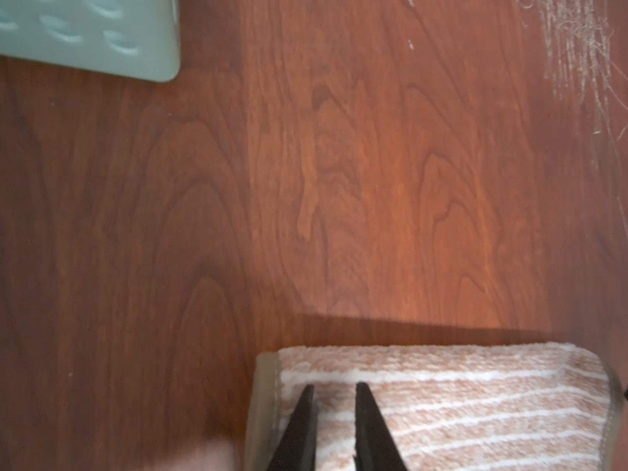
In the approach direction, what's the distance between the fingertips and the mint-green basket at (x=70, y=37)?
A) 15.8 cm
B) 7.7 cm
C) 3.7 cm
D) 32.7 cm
C)
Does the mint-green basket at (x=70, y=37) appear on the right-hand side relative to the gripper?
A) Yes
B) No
B)
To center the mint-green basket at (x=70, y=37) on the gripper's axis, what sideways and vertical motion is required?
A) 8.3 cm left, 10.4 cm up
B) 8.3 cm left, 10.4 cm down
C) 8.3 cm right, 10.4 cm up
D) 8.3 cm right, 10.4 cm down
A)
